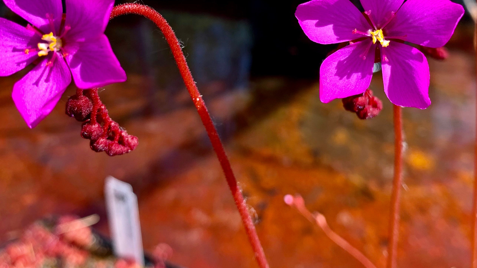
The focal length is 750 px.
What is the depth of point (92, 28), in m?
0.107
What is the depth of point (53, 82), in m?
0.111
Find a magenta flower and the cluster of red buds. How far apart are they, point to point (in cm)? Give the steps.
Magenta flower: pixel (379, 35), depth ≈ 11.3 cm
Cluster of red buds: pixel (99, 124), depth ≈ 11.6 cm
Offset across the image ≈ 4.5 cm
Depth offset = 11.6 - 11.3 = 0.3 cm
Total distance = √(offset across the image² + depth offset²) = √(4.5² + 0.3²) = 4.5 cm
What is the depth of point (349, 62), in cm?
11.4
